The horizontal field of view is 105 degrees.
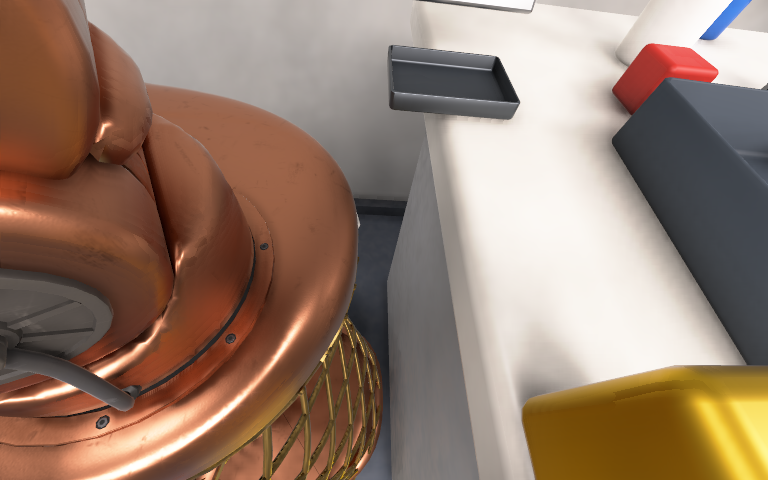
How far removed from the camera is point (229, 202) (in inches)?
6.42

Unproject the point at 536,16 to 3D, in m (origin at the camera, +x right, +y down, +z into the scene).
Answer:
(0.232, -0.339, 0.447)

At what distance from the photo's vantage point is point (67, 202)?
0.259ft

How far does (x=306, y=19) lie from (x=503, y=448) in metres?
0.979

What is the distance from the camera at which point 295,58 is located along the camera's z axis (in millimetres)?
866

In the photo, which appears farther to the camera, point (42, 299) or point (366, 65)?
point (366, 65)

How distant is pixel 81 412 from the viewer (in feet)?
0.487

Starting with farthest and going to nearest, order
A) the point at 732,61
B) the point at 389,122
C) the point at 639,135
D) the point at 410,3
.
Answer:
the point at 389,122 > the point at 410,3 > the point at 732,61 > the point at 639,135

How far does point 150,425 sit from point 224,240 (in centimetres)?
10.1

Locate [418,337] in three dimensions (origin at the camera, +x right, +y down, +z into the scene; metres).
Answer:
(0.070, 0.197, 0.595)

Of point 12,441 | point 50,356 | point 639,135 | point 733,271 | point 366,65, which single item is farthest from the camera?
point 366,65

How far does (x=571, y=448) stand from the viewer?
0.103 m

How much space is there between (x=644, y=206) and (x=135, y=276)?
32.3 cm

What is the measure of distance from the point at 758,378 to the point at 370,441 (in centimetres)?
76.3

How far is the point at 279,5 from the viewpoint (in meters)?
0.760

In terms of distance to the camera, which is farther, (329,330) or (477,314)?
(329,330)

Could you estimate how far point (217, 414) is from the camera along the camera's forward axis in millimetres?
157

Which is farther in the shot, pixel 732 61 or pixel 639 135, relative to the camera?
pixel 732 61

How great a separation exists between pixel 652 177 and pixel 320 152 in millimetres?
282

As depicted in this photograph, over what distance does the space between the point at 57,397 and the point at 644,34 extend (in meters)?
0.588

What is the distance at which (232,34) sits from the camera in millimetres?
812

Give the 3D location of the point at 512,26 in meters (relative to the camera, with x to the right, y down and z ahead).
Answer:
(0.181, -0.301, 0.415)

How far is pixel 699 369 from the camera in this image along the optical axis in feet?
0.245
